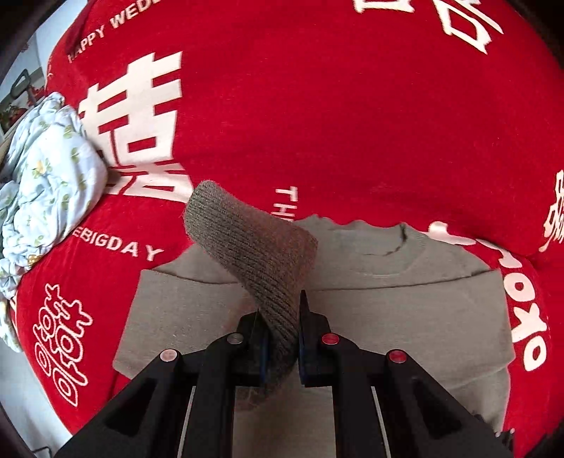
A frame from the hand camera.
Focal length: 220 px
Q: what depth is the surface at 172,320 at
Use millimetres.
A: approx. 208 millimetres
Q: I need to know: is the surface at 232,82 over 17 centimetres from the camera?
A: yes
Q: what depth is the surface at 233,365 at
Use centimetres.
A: approx. 6.7 centimetres
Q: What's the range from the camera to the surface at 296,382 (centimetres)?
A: approx. 17.2 centimetres
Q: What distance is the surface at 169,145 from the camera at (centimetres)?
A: approx. 29.7 centimetres
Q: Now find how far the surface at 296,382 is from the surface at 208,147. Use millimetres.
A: approx. 316 millimetres
